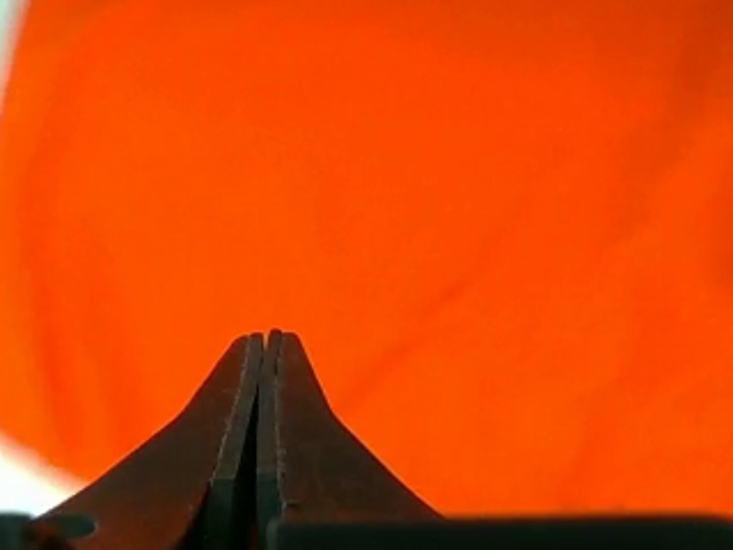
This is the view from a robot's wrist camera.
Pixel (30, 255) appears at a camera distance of 56.2 centimeters.
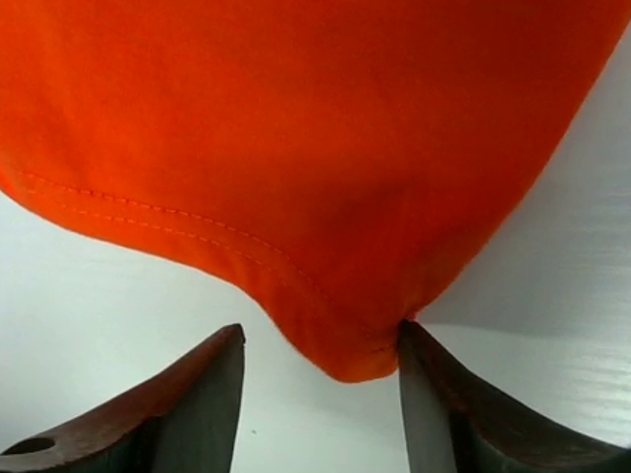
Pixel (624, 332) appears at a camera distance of 12.7 centimeters.
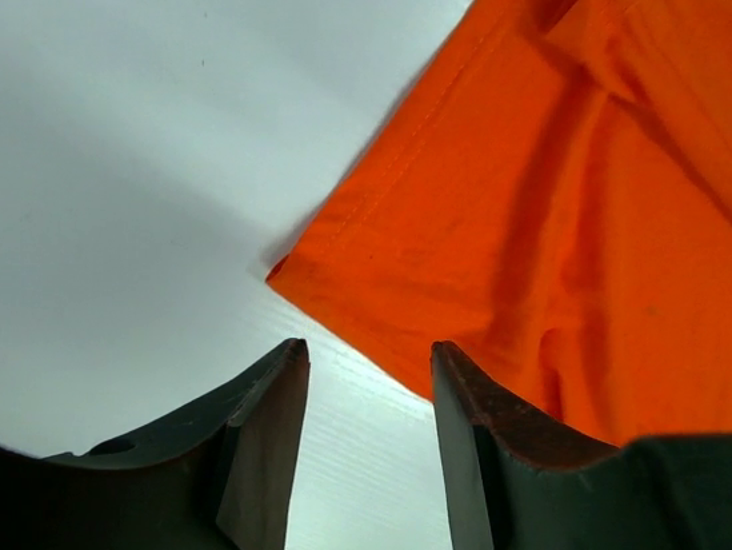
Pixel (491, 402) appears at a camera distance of 9.3 centimeters.
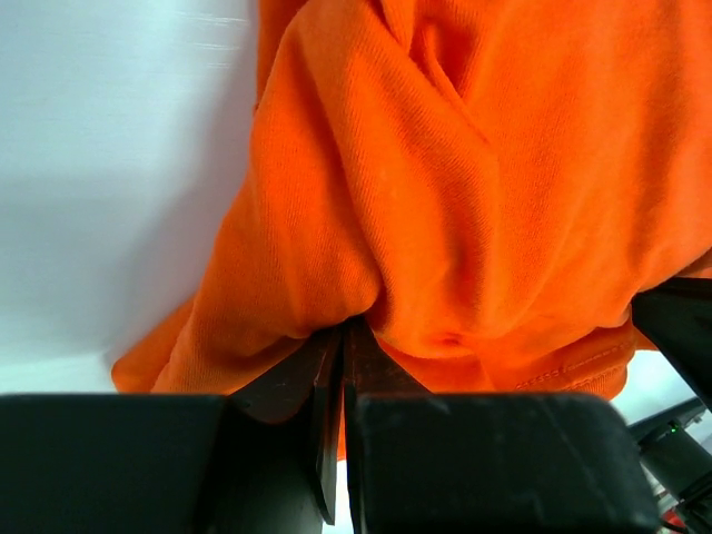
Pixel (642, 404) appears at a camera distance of 45.3 centimeters.
